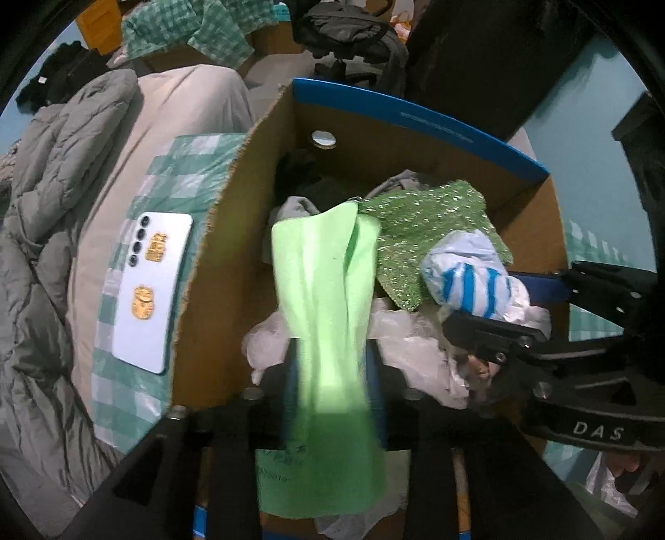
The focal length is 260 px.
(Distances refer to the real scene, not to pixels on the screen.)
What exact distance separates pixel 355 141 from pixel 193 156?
7.25 inches

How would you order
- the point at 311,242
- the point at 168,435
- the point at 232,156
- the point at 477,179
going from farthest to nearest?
1. the point at 232,156
2. the point at 477,179
3. the point at 311,242
4. the point at 168,435

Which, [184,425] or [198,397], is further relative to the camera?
[198,397]

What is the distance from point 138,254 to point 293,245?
0.611 ft

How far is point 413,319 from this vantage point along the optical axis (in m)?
0.135

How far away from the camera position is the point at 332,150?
0.200 meters

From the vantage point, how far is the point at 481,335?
3.70 inches

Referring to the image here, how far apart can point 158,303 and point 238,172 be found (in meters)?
0.153

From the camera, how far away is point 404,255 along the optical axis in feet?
0.488

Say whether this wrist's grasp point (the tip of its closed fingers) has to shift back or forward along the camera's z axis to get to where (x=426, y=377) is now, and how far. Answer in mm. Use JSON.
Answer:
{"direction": "back", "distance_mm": 20}

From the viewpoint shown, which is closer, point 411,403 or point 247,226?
point 411,403

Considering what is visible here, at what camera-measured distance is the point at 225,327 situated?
14.0 centimetres

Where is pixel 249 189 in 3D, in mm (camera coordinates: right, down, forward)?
(-46, -52, 136)

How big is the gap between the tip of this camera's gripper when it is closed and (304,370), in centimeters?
2.7

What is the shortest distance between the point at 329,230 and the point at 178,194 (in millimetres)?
193

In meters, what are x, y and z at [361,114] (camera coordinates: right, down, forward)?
(0.024, -0.119, 0.153)

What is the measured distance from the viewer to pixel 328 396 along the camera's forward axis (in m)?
0.101

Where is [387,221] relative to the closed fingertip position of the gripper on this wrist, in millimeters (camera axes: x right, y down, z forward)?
(37, -71, 22)

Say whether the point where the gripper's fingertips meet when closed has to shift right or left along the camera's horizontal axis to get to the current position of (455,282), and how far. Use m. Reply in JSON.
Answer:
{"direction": "right", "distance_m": 0.060}

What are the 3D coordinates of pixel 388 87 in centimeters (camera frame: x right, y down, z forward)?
(25.6, -81.9, 83.7)

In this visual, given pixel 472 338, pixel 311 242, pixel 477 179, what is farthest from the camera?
pixel 477 179

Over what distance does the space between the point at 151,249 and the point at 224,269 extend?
0.142 metres

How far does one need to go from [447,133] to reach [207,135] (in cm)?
26.0

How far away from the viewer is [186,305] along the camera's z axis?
0.320 feet

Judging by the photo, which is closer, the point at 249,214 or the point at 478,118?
the point at 249,214

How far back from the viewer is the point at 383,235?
153mm

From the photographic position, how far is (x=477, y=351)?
95mm
